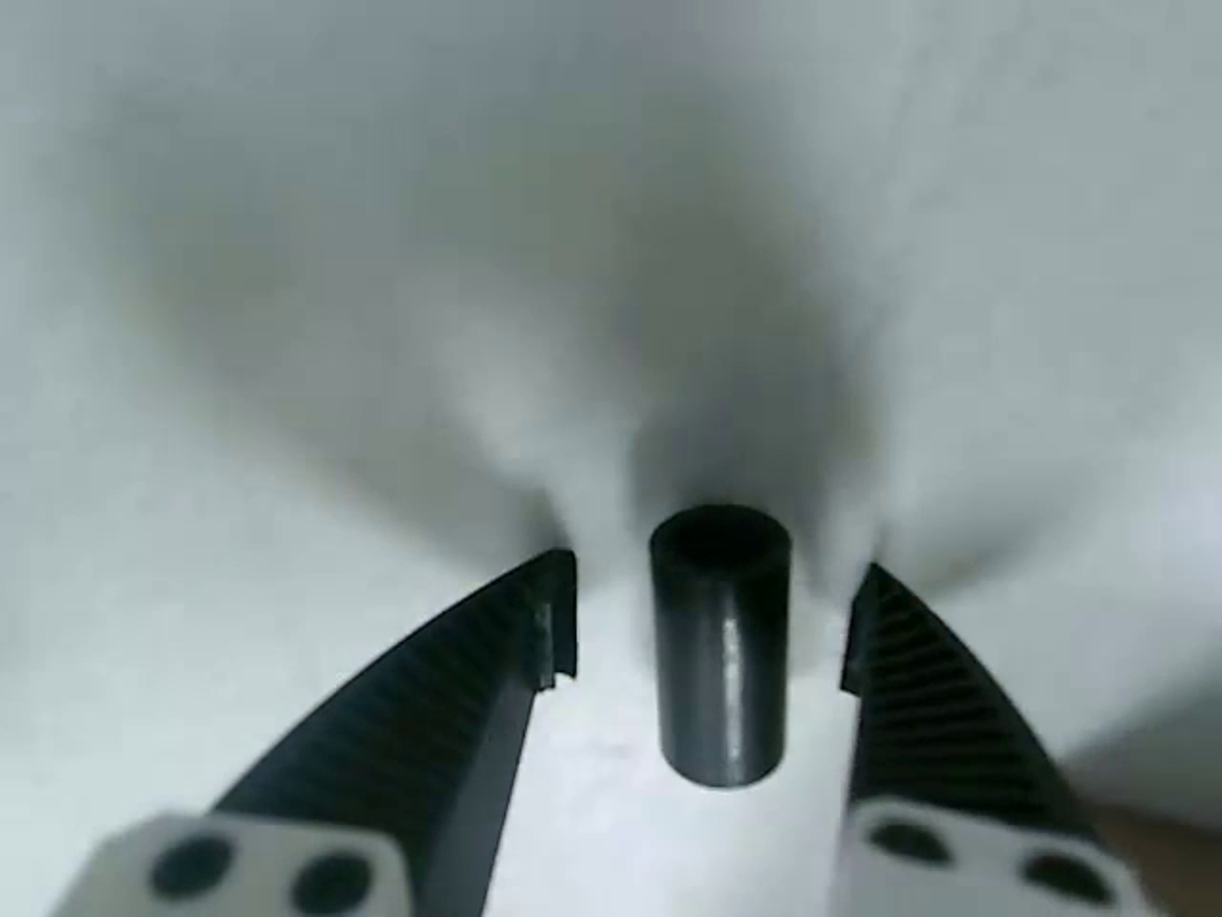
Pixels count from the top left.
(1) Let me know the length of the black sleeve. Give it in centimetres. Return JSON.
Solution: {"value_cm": 3.9}
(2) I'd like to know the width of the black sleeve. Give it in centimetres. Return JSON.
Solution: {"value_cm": 1.7}
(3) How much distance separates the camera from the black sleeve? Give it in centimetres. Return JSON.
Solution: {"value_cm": 10.8}
